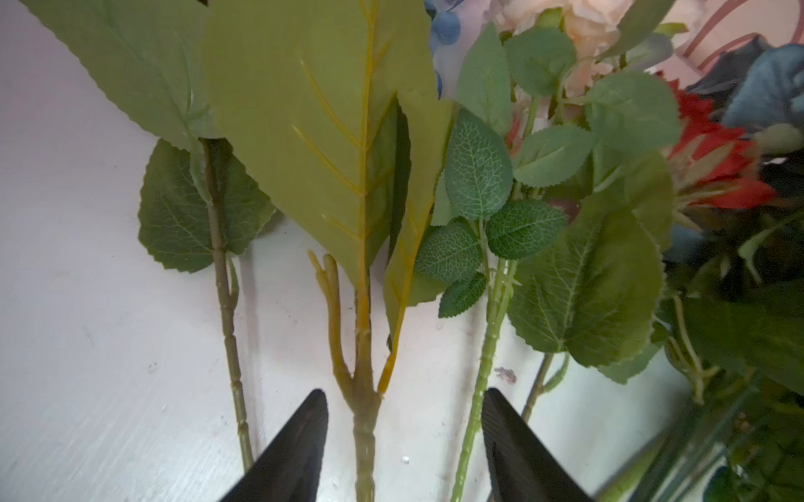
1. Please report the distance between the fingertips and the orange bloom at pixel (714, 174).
Around 17.5 centimetres.
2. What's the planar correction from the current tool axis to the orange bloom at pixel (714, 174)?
14.9 centimetres to the right, 5.7 centimetres up.
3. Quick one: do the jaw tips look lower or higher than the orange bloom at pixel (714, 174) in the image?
Lower.
